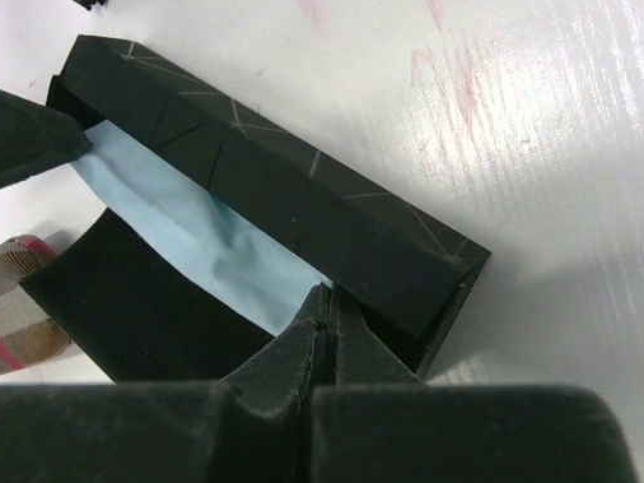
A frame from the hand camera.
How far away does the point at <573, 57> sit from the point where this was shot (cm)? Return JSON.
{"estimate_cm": 11.3}
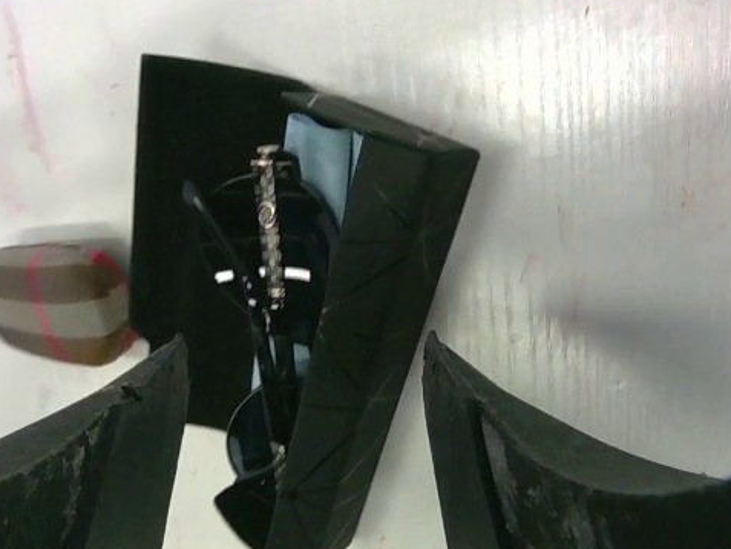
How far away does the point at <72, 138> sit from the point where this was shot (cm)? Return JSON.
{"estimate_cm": 30.4}
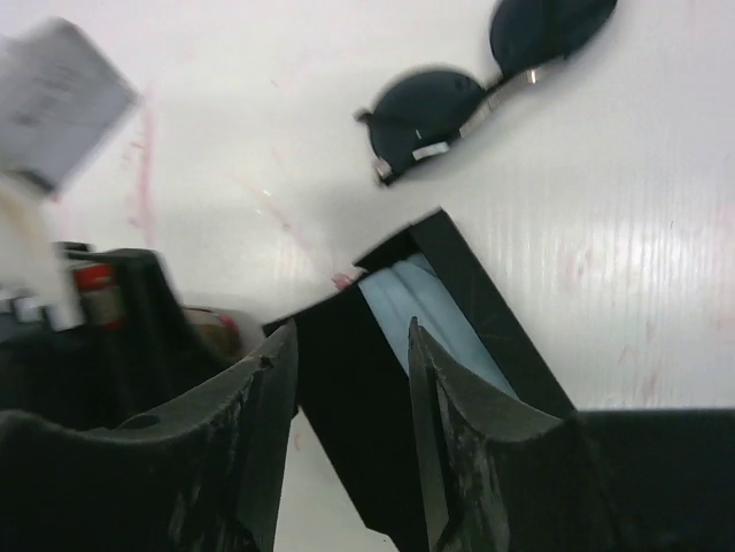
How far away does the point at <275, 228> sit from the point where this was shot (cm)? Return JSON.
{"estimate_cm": 26.6}
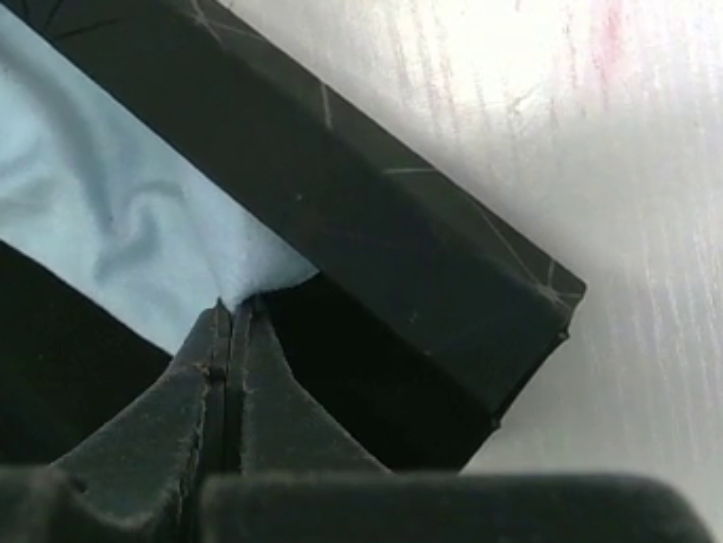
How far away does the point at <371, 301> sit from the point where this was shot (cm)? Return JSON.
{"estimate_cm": 13.1}
